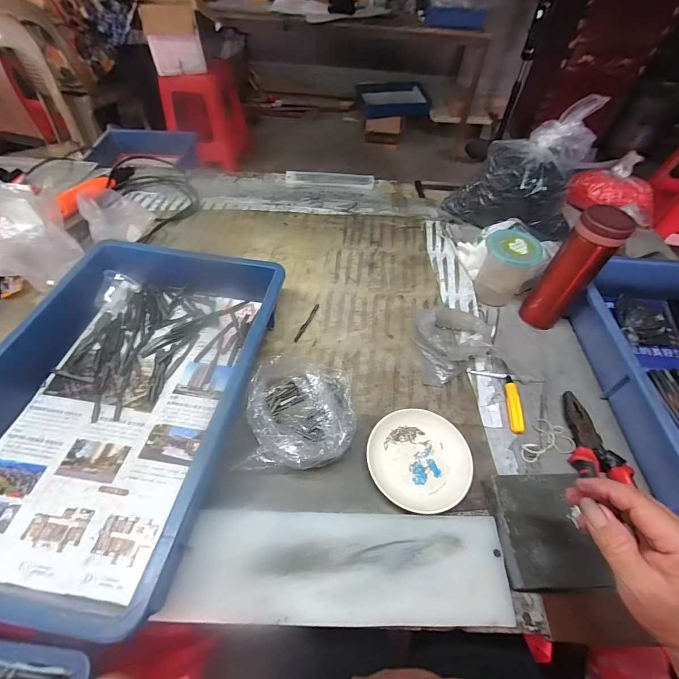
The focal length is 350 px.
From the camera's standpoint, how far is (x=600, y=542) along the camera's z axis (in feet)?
0.820

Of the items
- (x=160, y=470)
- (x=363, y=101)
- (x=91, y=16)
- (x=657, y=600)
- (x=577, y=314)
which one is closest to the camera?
(x=657, y=600)

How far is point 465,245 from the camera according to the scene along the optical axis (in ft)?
2.102

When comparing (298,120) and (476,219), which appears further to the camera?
(298,120)

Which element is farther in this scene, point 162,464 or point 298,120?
point 298,120

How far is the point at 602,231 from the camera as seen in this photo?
432mm

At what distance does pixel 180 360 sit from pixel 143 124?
2.245 m

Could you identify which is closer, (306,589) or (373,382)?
(306,589)

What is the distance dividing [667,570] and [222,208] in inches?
30.98

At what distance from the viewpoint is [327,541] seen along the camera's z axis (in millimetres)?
371

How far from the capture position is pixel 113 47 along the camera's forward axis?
163.9 centimetres

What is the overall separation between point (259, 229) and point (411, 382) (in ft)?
1.421

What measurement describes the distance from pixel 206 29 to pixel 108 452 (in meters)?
1.972

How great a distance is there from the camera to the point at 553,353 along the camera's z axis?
21.52 inches

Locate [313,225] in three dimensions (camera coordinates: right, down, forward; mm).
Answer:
(-52, -228, 707)

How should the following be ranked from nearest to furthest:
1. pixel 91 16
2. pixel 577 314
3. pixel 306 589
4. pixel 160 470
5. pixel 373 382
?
pixel 306 589, pixel 160 470, pixel 373 382, pixel 577 314, pixel 91 16

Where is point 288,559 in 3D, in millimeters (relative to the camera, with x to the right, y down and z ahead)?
(-51, 221, 354)

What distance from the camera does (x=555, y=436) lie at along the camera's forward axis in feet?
1.458

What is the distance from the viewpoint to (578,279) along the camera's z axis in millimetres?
500

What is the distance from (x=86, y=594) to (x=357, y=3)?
2.718 m

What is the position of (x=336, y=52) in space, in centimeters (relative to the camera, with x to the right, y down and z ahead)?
(-1.6, -177.5, 217.9)

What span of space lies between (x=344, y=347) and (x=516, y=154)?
48.1 cm

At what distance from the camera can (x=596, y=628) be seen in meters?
0.330
